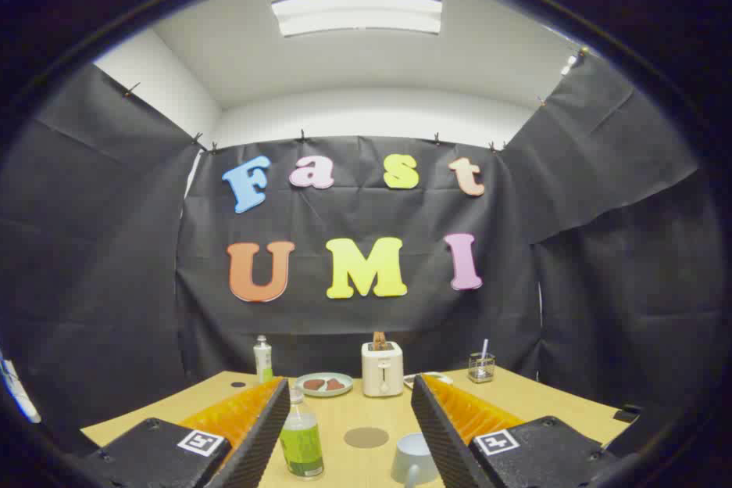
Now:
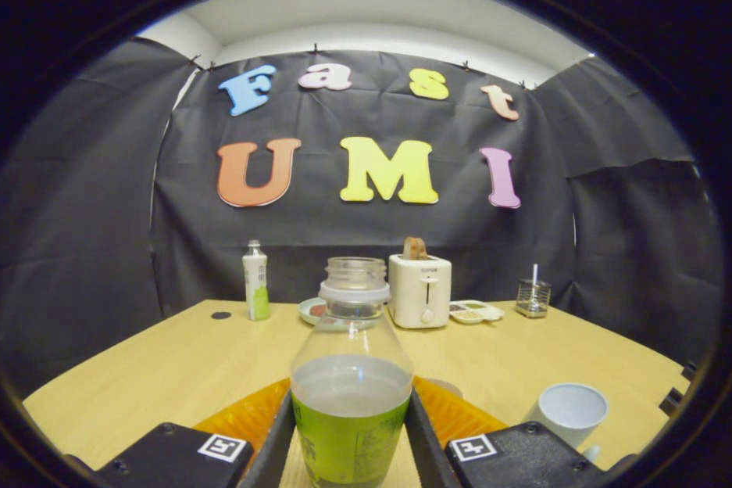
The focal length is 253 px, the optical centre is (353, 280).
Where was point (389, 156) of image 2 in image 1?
[366, 256]
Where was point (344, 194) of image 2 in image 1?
[329, 293]
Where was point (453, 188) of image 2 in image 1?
[420, 278]
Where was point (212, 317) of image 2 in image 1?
[231, 386]
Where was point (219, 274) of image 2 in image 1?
[234, 353]
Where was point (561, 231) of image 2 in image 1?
[526, 296]
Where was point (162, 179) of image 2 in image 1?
[182, 270]
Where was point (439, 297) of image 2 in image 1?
[393, 376]
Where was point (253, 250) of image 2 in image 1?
[261, 343]
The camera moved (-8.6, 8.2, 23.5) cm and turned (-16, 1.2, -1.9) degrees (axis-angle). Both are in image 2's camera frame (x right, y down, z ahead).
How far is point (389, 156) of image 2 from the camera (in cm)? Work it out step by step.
Match in image 1: (366, 256)
Lens distortion: too large to triangulate
Estimated depth ≈ 77.2 cm
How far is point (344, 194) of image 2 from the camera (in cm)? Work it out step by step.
Match in image 1: (329, 293)
Lens distortion: too large to triangulate
Estimated depth ≈ 77.1 cm
